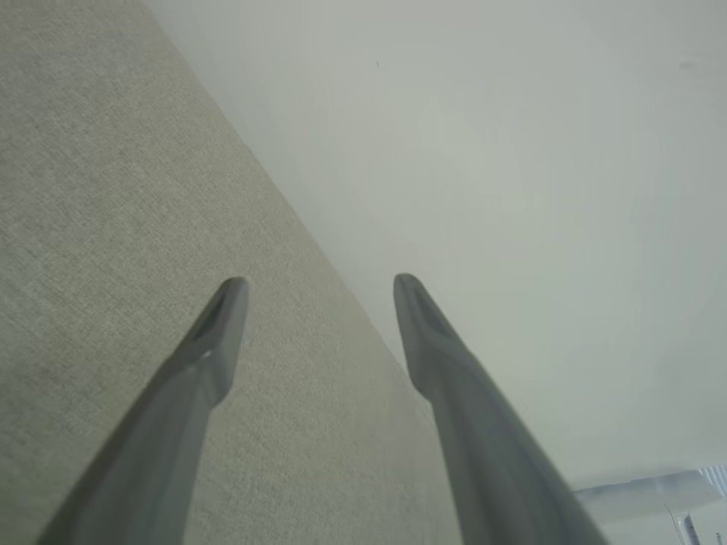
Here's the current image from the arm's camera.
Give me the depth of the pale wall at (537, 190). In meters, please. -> 0.608 meters.
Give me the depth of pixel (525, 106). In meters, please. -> 0.534 meters.
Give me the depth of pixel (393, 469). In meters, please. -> 0.396 meters.
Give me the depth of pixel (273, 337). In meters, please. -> 0.290 meters.
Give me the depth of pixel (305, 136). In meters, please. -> 0.554 meters.
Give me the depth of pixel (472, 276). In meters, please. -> 0.707 meters.
